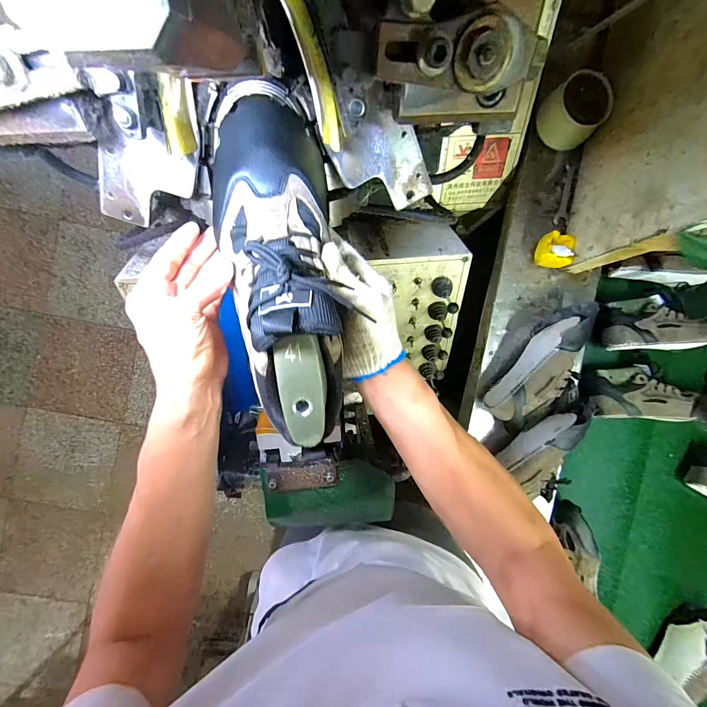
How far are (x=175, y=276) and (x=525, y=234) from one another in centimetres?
73.2

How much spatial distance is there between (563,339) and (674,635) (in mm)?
834

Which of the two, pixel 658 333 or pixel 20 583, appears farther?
pixel 20 583

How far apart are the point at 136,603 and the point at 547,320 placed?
32.69 inches

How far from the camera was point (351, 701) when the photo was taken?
0.697 ft

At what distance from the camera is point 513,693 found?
0.641 ft

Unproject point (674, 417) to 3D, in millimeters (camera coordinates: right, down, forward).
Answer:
(703, 139, 734)

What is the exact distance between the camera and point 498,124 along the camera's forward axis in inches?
13.01

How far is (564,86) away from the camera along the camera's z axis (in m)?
0.667

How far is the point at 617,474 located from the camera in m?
0.829

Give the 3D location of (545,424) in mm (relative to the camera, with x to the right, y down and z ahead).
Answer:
(403, 149, 705)

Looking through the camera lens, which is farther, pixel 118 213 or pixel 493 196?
pixel 493 196

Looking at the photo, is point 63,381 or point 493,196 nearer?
point 493,196

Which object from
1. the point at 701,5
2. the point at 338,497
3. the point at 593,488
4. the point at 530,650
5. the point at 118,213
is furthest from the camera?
the point at 593,488

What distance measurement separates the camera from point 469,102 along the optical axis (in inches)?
10.90

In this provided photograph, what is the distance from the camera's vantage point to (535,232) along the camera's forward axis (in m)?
0.752

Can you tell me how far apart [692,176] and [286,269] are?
0.618 metres

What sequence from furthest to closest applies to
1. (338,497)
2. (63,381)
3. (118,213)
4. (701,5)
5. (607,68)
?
(63,381), (607,68), (701,5), (338,497), (118,213)

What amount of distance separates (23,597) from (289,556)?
1.678 m

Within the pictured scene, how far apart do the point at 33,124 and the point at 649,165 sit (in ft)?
2.643

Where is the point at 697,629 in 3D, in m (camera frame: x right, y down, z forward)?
(0.807, 0.647, 0.785)

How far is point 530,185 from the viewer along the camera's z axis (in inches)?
29.54

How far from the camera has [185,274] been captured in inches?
12.98
